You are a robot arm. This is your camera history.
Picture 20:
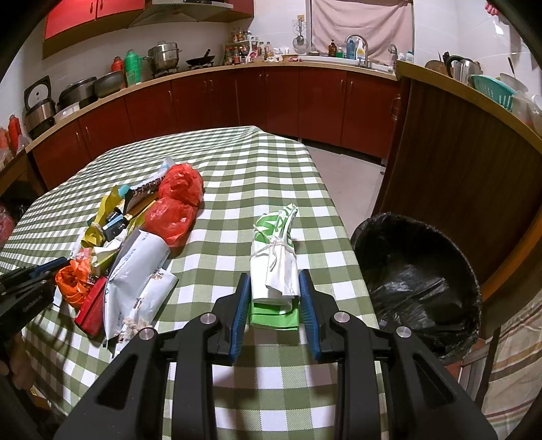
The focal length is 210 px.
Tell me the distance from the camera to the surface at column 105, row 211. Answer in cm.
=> 18.4cm
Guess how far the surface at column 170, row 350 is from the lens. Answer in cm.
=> 6.2cm
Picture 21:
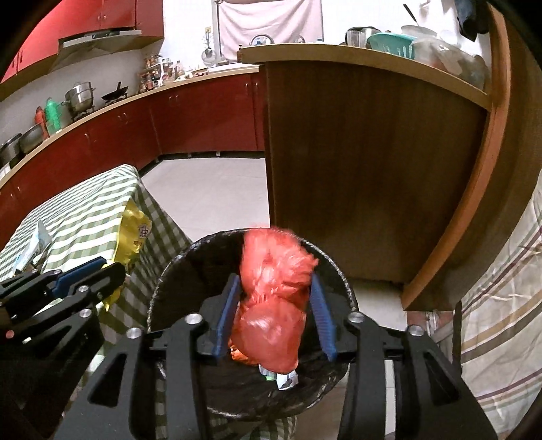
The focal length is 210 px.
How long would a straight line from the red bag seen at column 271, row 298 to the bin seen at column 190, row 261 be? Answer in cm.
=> 17.2cm
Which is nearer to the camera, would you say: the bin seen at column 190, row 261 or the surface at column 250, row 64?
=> the bin seen at column 190, row 261
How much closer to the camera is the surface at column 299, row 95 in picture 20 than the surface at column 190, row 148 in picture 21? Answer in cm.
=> 27.5cm
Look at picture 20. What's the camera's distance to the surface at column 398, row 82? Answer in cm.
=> 99.1cm
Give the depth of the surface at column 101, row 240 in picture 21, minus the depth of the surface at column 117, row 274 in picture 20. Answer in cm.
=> 6.2cm
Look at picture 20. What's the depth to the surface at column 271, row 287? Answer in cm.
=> 10.4cm
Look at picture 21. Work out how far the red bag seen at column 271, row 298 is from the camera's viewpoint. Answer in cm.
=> 10.6cm
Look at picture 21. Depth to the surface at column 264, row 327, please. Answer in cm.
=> 9.8cm
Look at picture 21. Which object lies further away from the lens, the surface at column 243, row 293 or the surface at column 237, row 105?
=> the surface at column 237, row 105
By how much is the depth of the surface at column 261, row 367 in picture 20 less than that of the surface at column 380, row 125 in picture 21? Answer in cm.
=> 26.5cm
